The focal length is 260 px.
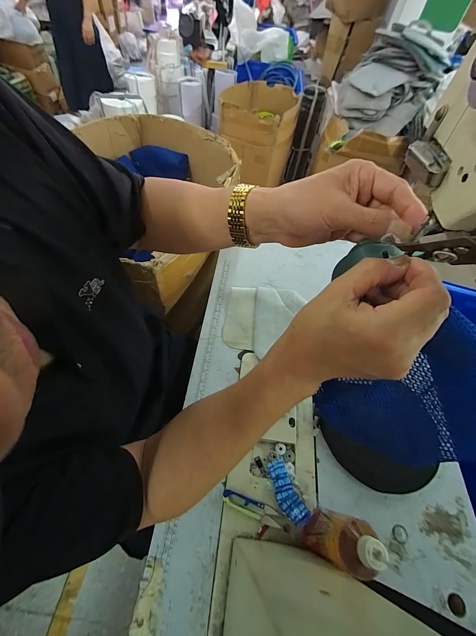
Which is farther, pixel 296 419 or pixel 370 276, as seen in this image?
pixel 296 419

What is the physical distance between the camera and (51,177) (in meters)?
0.211

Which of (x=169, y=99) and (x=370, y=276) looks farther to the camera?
(x=169, y=99)

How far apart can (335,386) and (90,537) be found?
529mm

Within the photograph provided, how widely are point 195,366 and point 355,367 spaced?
1.597ft

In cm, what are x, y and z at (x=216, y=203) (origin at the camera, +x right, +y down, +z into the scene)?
(-2.4, -12.8, 28.7)

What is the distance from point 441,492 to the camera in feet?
1.657

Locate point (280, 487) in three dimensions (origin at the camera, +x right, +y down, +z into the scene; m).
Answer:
(0.080, 0.315, 0.479)

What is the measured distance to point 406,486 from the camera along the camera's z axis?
49.6 centimetres

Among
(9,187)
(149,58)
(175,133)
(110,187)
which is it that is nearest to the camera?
(9,187)

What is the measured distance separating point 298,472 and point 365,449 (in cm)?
14.9

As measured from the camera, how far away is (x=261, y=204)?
248 mm

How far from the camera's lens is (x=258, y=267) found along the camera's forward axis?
81.7 centimetres

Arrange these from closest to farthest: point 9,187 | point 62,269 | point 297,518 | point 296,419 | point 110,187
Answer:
point 9,187, point 62,269, point 110,187, point 297,518, point 296,419

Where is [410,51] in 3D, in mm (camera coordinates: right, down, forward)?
(1133, -1748, 1689)

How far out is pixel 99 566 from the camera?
2.892 feet

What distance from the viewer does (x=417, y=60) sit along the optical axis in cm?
169.7

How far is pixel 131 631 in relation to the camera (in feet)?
1.197

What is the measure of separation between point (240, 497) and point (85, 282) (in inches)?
17.96

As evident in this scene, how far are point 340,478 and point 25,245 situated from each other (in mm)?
616

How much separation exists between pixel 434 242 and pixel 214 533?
54.1 centimetres

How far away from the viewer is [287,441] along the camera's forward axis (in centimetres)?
53.5

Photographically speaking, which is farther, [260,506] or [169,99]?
[169,99]
